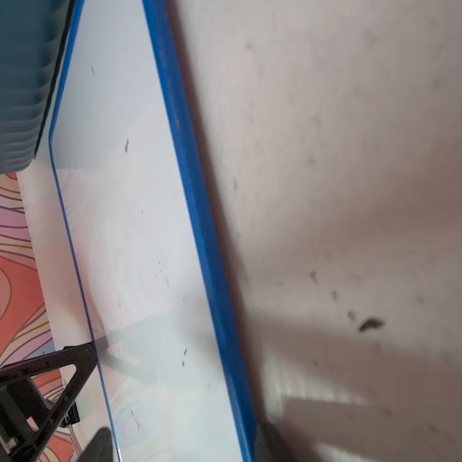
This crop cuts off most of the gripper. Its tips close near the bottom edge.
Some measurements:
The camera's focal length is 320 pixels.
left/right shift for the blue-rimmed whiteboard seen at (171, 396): left by 0.9 centimeters
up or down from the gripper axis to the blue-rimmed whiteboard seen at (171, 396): down
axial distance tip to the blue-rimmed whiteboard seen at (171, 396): 6.0 centimeters
